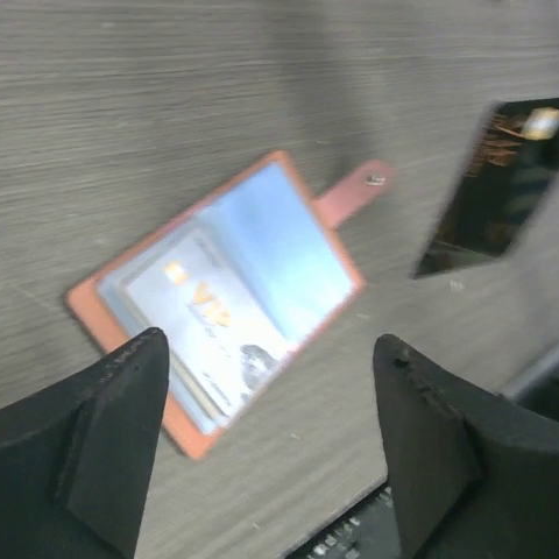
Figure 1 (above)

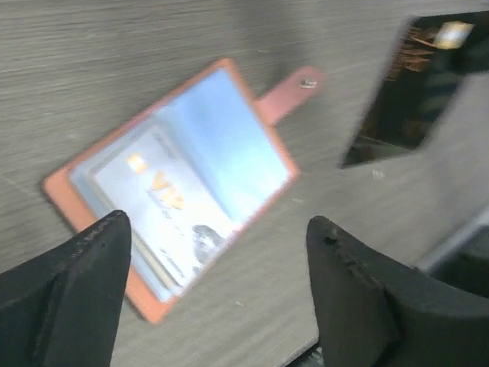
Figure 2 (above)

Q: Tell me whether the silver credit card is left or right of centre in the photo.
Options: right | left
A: left
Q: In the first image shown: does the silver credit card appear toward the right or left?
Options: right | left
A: left
